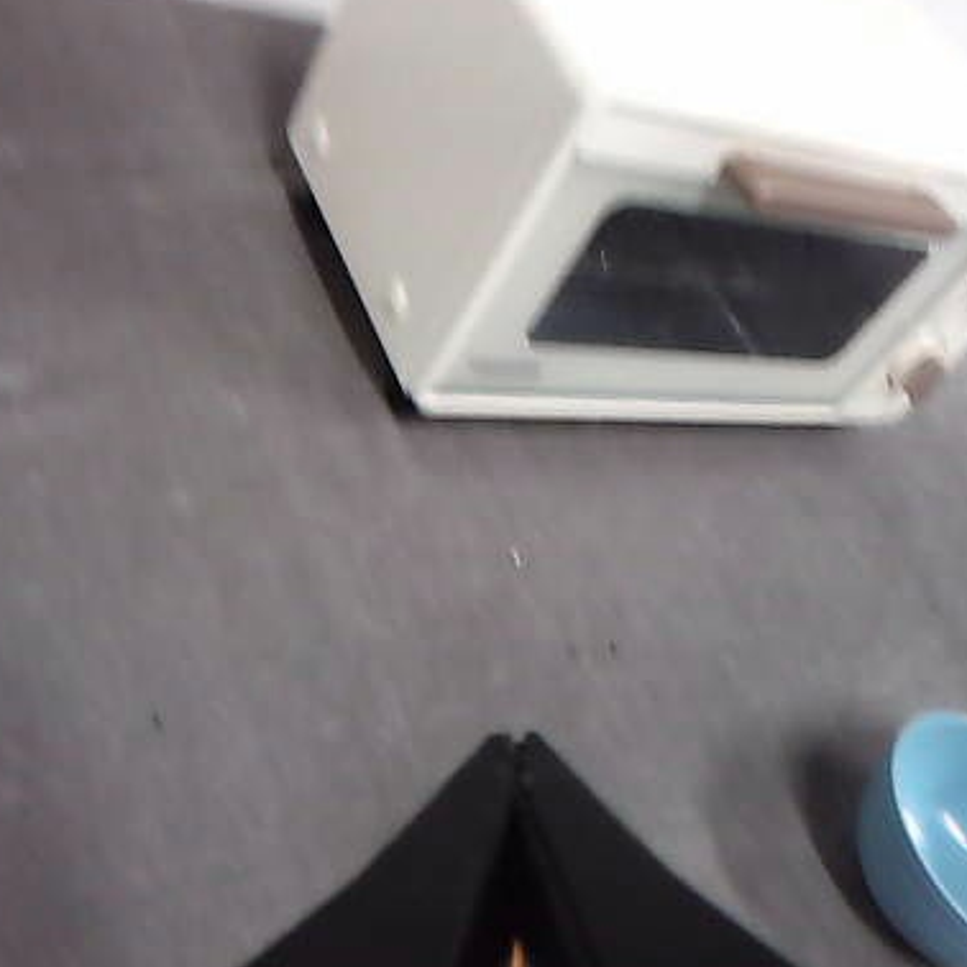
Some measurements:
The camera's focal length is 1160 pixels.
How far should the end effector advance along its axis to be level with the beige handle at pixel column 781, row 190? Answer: Only counting the approach direction, the beige handle at pixel column 781, row 190 is forward of the fingertip plane by 383 millimeters.
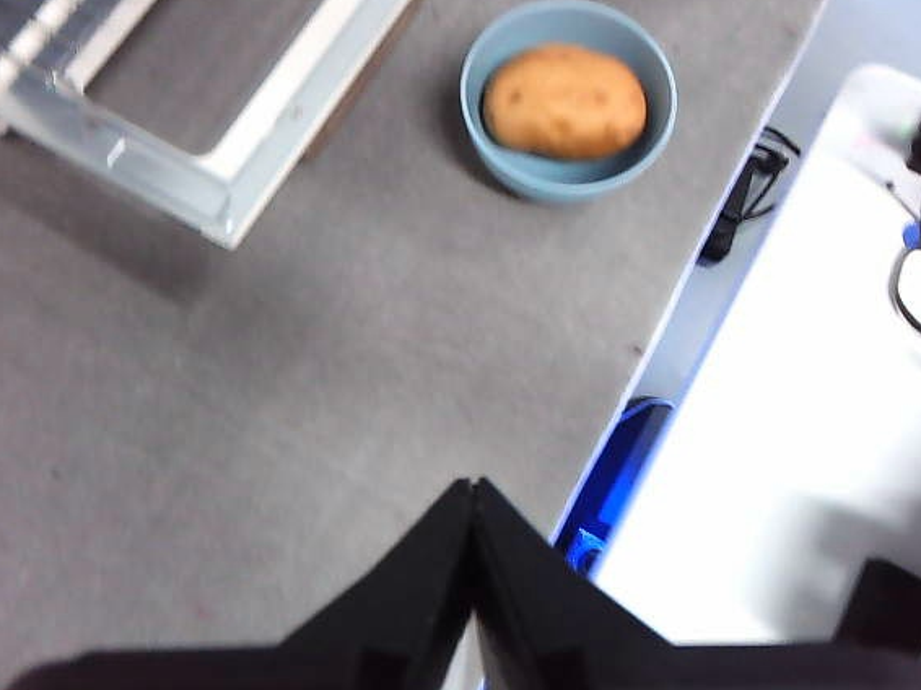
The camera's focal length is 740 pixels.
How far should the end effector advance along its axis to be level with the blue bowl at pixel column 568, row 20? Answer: Only counting the approach direction, the blue bowl at pixel column 568, row 20 is forward of the fingertip plane by 368 millimeters.
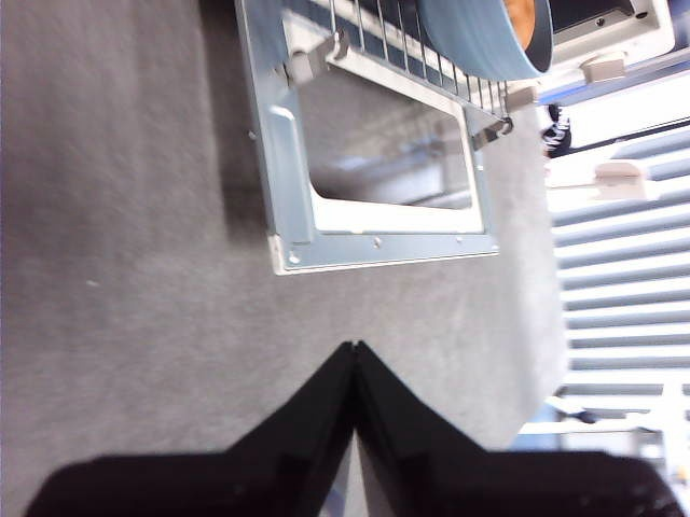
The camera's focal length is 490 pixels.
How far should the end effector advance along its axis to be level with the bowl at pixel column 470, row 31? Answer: Only counting the approach direction, the bowl at pixel column 470, row 31 is forward of the fingertip plane by 214 millimeters.
